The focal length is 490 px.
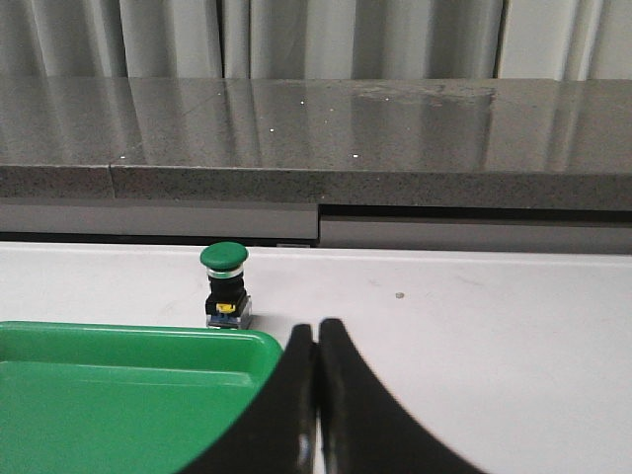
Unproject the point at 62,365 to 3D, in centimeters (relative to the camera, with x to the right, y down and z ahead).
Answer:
(-19.6, 11.0, 38.3)

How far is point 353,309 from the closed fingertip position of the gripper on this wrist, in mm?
340

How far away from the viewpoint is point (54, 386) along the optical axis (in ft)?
1.194

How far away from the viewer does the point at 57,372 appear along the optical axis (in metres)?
0.377

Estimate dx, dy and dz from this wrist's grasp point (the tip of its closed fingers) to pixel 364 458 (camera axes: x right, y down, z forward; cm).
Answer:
(0.4, -0.2, -5.4)

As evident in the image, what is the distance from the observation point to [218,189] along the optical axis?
527 mm

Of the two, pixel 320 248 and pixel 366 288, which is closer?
pixel 366 288

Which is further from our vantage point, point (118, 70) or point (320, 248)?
point (118, 70)

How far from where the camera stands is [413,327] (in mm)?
427

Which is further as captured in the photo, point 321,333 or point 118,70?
point 118,70

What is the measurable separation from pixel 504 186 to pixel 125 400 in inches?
15.70

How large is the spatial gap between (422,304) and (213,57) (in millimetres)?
734

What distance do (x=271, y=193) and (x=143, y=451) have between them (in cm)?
28.6

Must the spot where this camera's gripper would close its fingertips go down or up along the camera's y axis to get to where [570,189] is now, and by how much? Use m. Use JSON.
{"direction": "up", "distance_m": 0.069}

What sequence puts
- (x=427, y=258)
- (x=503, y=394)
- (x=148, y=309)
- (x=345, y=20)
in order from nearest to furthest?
(x=503, y=394) < (x=148, y=309) < (x=427, y=258) < (x=345, y=20)

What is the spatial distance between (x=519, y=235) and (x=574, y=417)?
0.242m

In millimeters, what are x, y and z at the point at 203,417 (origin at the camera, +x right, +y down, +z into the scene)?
(-75, 132, 337)

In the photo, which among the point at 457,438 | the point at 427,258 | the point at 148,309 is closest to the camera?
the point at 457,438

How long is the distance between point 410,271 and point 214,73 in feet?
2.214

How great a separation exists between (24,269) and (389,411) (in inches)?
21.63

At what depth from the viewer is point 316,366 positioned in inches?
3.55

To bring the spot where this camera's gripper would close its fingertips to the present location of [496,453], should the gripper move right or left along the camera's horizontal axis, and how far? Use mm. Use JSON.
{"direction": "right", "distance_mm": 113}

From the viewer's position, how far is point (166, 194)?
0.534 metres

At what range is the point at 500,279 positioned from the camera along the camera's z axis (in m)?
0.496

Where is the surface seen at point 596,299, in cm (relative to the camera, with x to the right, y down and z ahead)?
(26.8, 7.0, 46.3)

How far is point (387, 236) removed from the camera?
555mm

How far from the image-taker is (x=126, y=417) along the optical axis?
0.337 meters
